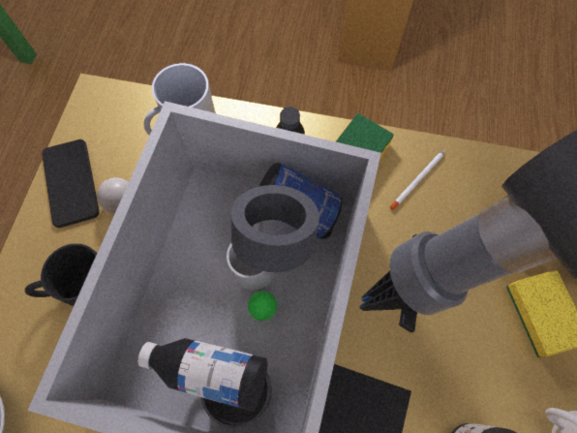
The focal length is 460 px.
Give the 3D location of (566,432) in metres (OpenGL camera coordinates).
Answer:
(0.368, -0.285, -0.601)

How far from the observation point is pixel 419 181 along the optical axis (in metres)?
0.770

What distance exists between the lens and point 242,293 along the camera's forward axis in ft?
2.304

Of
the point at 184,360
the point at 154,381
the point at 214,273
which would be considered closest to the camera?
the point at 184,360

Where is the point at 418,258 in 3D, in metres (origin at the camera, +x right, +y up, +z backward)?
(0.118, -0.038, -0.416)

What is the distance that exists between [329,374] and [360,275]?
0.782ft

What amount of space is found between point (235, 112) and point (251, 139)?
21.0cm

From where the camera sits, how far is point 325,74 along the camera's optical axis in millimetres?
1916

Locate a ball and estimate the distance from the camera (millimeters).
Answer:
(262,305), 654 millimeters

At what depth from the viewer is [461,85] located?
1.897 m

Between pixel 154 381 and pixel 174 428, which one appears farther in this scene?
pixel 154 381

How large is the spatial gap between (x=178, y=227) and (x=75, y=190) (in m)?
0.182

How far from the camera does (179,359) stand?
0.535 meters

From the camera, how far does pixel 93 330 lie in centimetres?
56.3

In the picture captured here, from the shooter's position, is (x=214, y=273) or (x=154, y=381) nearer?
(x=154, y=381)

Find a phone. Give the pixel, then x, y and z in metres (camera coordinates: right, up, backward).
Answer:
(70, 183), at (-0.358, 0.054, -0.764)

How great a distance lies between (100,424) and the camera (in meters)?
0.484

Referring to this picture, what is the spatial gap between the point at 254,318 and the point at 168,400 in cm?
16.2

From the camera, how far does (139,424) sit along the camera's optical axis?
1.670ft
